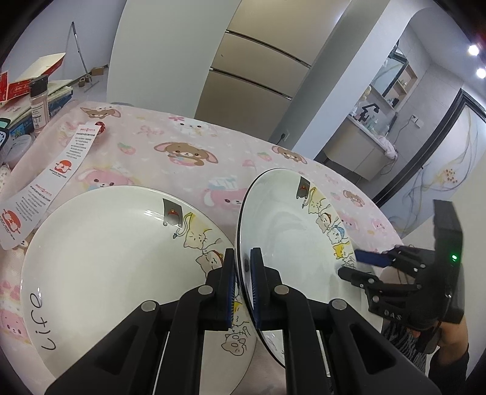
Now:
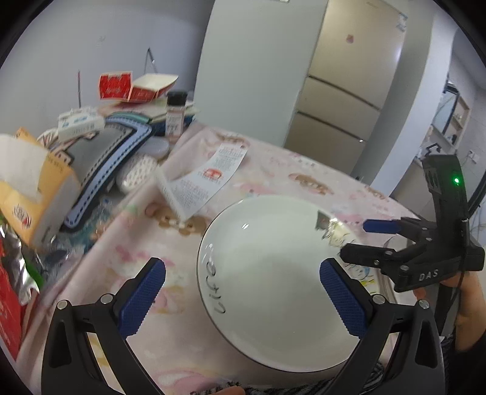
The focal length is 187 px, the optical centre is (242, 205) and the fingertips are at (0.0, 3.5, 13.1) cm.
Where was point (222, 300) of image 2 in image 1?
[51, 335]
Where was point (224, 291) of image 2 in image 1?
[53, 323]
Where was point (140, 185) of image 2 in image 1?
out of view
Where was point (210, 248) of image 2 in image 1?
[32, 276]
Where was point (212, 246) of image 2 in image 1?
[34, 273]
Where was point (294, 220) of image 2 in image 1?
[131, 214]
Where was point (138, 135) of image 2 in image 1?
out of view
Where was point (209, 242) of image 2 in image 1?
[30, 268]
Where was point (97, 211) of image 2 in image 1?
out of view
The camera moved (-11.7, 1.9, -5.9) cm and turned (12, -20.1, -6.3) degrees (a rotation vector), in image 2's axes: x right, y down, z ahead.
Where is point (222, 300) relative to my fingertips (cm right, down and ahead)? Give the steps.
Same point in image 1: (51, 335)
Lens distortion: too large to triangulate
Depth by eye ≈ 14.2 cm
Right of the camera ≈ -1.7 cm
Down from the camera ≈ 8.0 cm
Offset = (right, down, depth) − fingertips = (-1.7, 8.0, 14.2) − (0.0, 3.5, 13.1) = (-1.7, 4.5, 1.1) cm
Would the fingertips close on that exact spot? no
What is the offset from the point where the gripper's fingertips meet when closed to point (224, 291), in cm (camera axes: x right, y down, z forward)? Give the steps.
Same point in image 1: (53, 323)
Lens distortion: too large to triangulate
Depth by eye ≈ 15.3 cm
Right of the camera ≈ -1.6 cm
Down from the camera ≈ 7.7 cm
Offset = (right, down, depth) − fingertips = (-1.6, 7.7, 15.3) − (0.0, 3.5, 13.1) = (-1.6, 4.2, 2.2) cm
Would the fingertips close on that exact spot? no
